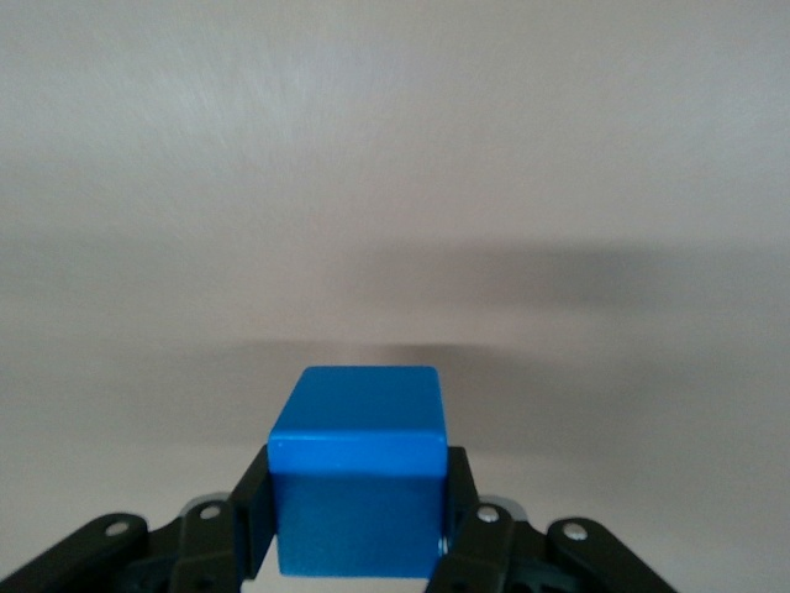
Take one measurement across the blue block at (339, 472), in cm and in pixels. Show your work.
True size ≈ 5.1 cm
Edges: (269, 472), (446, 472)
Apparent size = 446 - 269 = 177 px
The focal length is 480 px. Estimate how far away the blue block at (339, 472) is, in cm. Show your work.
Distance from the camera = focal length × true size / apparent size = 480 × 5.1 / 177 = 13.8 cm
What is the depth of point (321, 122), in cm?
21.2
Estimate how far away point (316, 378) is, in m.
0.169
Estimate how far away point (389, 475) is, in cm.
13.1
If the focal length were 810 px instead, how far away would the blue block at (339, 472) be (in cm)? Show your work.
Distance from the camera = focal length × true size / apparent size = 810 × 5.1 / 177 = 23.3 cm
